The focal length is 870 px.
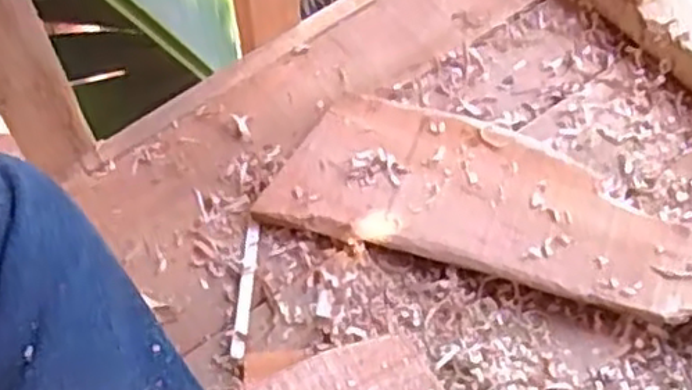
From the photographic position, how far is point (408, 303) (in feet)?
1.99

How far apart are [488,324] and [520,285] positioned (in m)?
0.04

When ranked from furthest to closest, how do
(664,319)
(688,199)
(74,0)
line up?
1. (74,0)
2. (688,199)
3. (664,319)

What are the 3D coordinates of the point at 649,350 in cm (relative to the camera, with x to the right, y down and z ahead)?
(20.2, 10.4, 58.2)

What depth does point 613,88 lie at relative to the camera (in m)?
0.69

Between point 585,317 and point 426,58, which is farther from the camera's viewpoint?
point 426,58

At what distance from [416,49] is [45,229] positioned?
40.8 cm

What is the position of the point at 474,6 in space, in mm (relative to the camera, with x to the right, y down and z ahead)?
(108, -158, 743)

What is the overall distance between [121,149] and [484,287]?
0.989 feet

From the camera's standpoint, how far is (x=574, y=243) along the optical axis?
0.59 metres

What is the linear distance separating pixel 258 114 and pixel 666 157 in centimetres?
31.4

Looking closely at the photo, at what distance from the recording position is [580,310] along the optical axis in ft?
1.97

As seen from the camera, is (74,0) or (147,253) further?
(74,0)

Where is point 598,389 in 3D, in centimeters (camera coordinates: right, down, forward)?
(16.4, 12.7, 56.8)

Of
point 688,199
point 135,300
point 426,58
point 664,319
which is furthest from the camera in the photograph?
point 426,58

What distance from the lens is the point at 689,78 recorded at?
67.5cm

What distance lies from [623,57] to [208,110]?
1.098 ft

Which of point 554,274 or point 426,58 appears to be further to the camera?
point 426,58

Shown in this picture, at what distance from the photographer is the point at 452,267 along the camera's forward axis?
24.06 inches

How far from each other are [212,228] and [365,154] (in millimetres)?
127

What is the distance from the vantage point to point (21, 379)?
0.37 m

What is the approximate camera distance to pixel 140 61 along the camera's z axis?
125.8cm

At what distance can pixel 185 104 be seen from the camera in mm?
701
